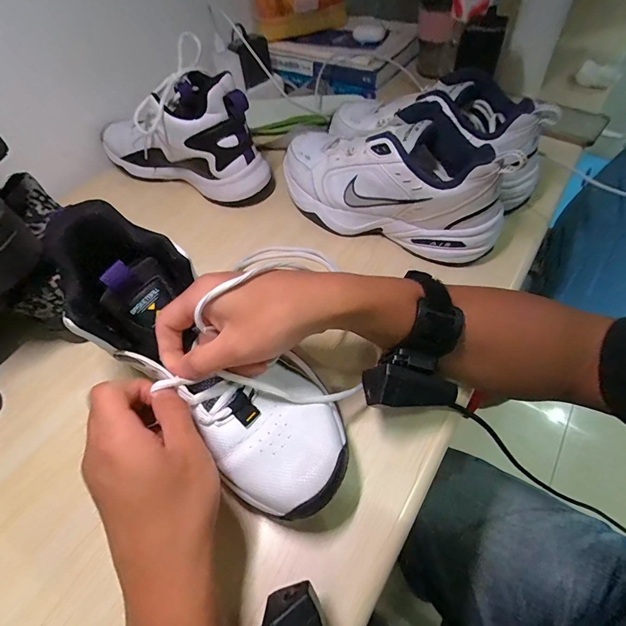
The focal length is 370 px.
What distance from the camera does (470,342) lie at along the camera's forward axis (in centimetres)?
27.5

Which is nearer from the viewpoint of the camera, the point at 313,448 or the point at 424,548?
the point at 313,448

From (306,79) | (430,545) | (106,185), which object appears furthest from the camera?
(306,79)

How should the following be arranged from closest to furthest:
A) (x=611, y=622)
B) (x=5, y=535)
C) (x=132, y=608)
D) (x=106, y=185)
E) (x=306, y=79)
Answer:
(x=132, y=608), (x=5, y=535), (x=611, y=622), (x=106, y=185), (x=306, y=79)

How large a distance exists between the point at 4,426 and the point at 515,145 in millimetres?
569

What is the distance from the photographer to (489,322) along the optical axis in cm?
27.6

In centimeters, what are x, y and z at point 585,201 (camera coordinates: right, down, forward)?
(39.0, -16.0, 53.1)

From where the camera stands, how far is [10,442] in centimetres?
33.4

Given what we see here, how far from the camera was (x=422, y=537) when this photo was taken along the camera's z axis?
47.2cm

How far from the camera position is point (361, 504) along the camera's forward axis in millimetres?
281

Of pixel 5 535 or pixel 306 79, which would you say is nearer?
pixel 5 535

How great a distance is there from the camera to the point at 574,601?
38.1 centimetres

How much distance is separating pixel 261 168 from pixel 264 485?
0.381 metres

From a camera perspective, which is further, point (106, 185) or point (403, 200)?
point (106, 185)

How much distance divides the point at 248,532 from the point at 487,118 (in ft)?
1.587

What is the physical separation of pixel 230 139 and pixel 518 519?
564 mm

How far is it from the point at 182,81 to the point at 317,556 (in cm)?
50.8

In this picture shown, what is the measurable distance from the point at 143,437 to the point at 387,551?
18.7cm

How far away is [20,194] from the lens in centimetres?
34.3

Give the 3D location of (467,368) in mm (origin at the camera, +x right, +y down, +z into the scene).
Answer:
(121, 44, 290)

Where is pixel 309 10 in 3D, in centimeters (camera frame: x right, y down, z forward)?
(-0.7, -55.4, 68.1)

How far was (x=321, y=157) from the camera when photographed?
436mm

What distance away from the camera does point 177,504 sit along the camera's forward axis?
8.19 inches
